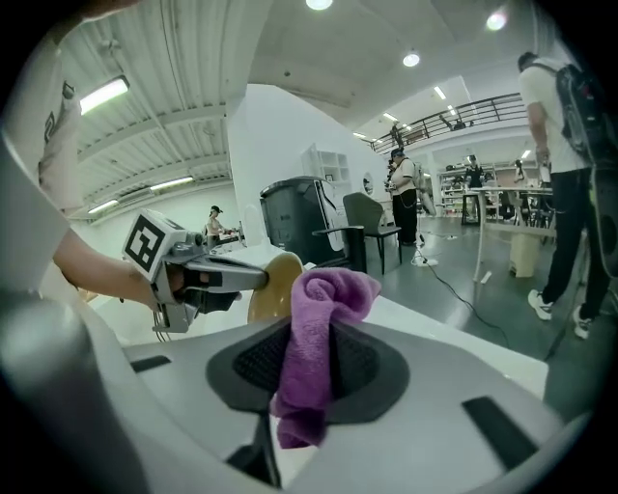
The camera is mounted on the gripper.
Q: Along the optical axis, what's the offset from the spot at pixel (392, 306) to the spot at pixel (311, 126)?
A: about 2.00 m
Q: Could you figure out which of the spot at pixel (201, 150) and the spot at pixel (256, 223) is farther away?
A: the spot at pixel (201, 150)
Q: What's the z-distance of the spot at pixel (374, 332) from the camera?
A: about 0.07 m
